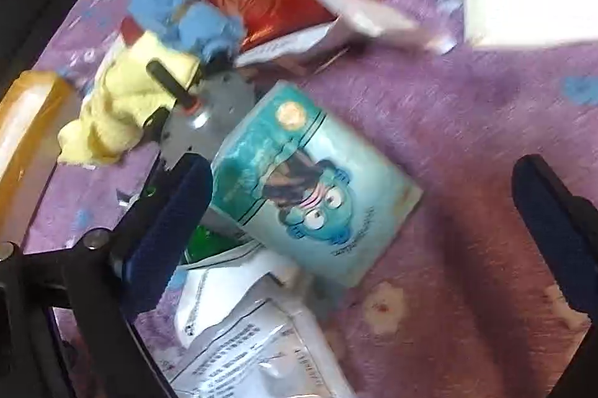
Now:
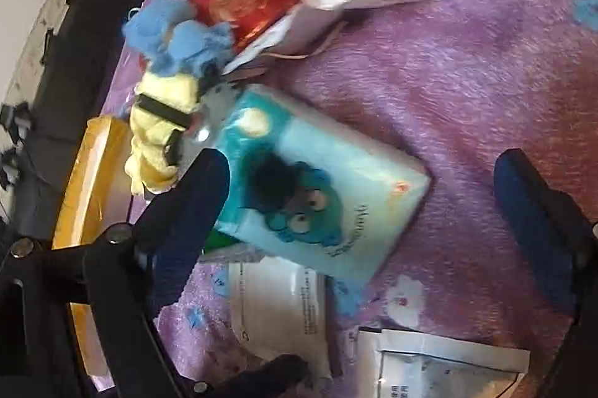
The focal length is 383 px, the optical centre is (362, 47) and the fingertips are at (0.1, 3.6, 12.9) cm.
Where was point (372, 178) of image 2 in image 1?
[385, 186]
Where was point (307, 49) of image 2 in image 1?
[310, 64]
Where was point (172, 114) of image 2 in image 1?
[175, 88]
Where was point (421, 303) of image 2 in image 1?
[401, 311]
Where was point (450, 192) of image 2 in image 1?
[438, 214]
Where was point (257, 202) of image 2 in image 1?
[276, 194]
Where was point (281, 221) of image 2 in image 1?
[298, 215]
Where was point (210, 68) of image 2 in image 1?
[220, 55]
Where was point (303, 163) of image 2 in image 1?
[328, 161]
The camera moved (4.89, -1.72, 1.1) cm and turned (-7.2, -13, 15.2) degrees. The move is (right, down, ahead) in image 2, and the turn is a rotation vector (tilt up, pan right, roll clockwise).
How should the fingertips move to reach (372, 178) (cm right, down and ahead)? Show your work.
Same point in image 1: (385, 186)
Lens distortion: small
Corrected for the turn = (385, 186) rotated by (7.2, 13, -15.2) degrees = (502, 117)
Shift in x = 502 - 372 = 130 px
Pixels from centre = 502 - 362 = 140 px
Depth = (focal length × move right - pixels from centre × move ahead) / shift = (383 × 4.89 - 140 × 1.1) / 130 = (1872.87 - 154) / 130 = 1718.87 / 130 = 13.2 cm
Right of the camera ≈ 0.4 cm
Down from the camera ≈ 4.7 cm
Offset = (right, down, depth) - fingertips = (0.4, 4.7, 13.2) - (0.1, 3.6, 12.9) = (0.3, 1.1, 0.3) cm
Between the fingers? maybe
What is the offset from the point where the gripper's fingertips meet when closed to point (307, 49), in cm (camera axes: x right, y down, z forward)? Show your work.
Same point in image 1: (310, 64)
Lens distortion: small
Corrected for the turn = (310, 64) rotated by (7.2, 13, -15.2) degrees = (396, 18)
Shift in x = 396 - 307 = 89 px
Pixels from centre = 396 - 362 = 34 px
Depth = (focal length × move right - pixels from centre × move ahead) / shift = (383 × 4.89 - 34 × 1.1) / 89 = (1872.87 - 37.4) / 89 = 1835.47 / 89 = 20.6 cm
Right of the camera = (x - centre x) × depth / focal length = (307 - 362) × 20.6 / 383 = -3.0 cm
Down from the camera = (y - centre y) × depth / focal length = (49 - 47) × 20.6 / 383 = 0.1 cm
Offset = (right, down, depth) - fingertips = (-3.0, 0.1, 20.6) - (0.1, 3.6, 12.9) = (-3.1, -3.5, 7.7) cm
Between the fingers? no
